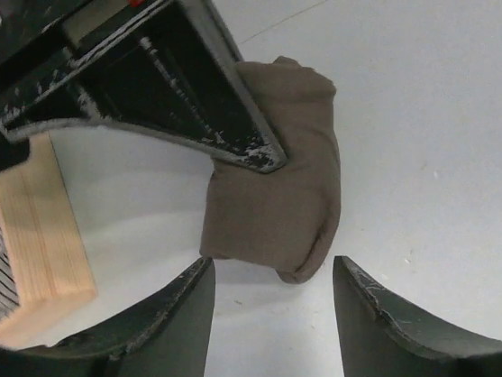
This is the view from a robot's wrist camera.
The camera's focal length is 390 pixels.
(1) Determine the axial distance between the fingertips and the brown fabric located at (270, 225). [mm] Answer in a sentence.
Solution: In the gripper's forward direction, the gap from the tips to the brown fabric measures 35 millimeters.
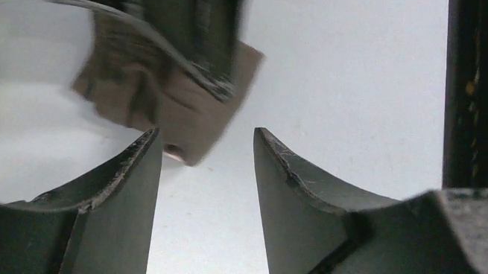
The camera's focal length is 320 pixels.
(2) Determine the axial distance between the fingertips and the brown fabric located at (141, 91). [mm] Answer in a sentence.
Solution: In the gripper's forward direction, the gap from the tips to the brown fabric measures 68 millimeters.
